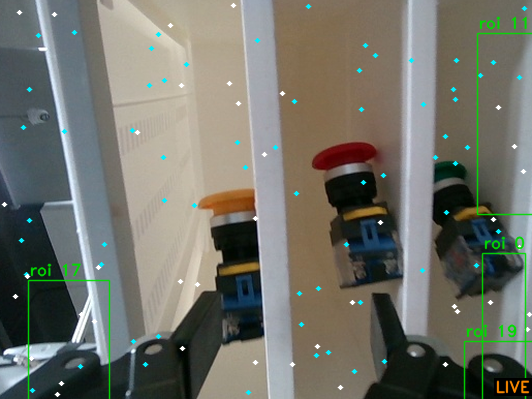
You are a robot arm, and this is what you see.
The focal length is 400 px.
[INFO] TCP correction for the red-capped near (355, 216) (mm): 29 right / 36 up
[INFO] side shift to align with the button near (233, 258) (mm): 35 left
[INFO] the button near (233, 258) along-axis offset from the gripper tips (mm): 49
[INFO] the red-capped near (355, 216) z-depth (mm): 210
